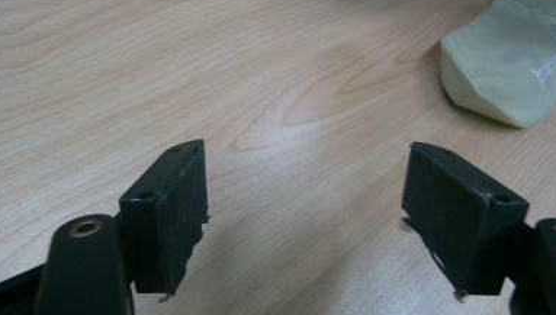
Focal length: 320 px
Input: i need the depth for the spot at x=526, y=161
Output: roughly 6.2 inches
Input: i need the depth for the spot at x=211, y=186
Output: roughly 4.9 inches
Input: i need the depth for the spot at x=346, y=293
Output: roughly 4.3 inches
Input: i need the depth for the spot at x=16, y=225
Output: roughly 4.1 inches
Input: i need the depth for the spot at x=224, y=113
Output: roughly 5.7 inches
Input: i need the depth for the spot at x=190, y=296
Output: roughly 4.0 inches
